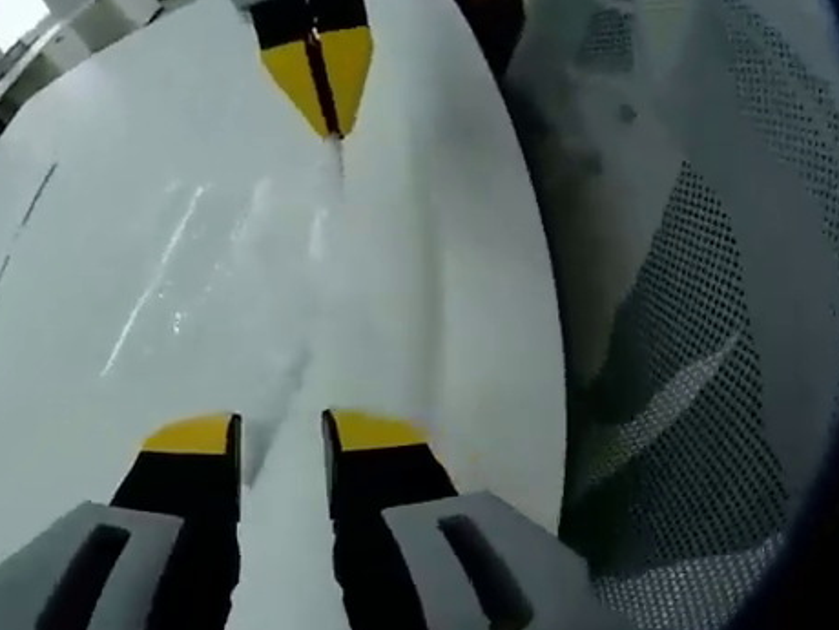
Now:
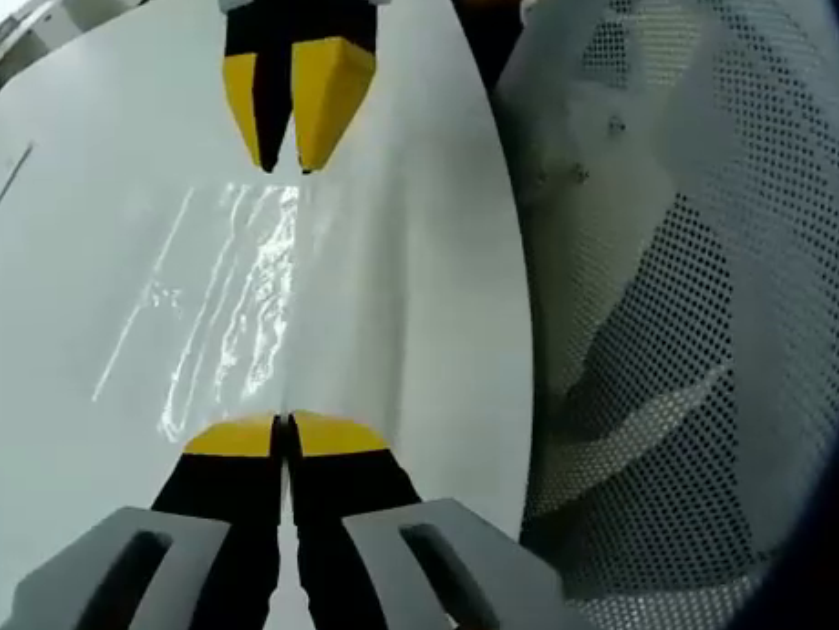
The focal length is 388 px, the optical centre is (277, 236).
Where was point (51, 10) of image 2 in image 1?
[61, 32]
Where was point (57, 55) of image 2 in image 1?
[70, 76]
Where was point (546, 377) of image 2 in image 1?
[575, 362]
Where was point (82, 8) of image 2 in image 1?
[91, 29]
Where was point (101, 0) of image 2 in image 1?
[109, 21]
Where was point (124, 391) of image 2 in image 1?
[157, 399]
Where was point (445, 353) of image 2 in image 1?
[475, 342]
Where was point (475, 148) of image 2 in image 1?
[491, 141]
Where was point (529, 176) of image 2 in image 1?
[546, 165]
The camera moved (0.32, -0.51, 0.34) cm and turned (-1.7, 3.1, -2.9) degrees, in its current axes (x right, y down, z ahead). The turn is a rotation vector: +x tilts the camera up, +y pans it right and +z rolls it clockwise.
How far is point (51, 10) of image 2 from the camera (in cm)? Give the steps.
Same point in image 1: (61, 32)
Lens distortion: too large to triangulate
Depth by eye ≈ 242.0 cm
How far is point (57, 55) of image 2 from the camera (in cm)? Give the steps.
Same point in image 1: (70, 76)
Lens distortion: too large to triangulate
Depth by eye ≈ 80.4 cm
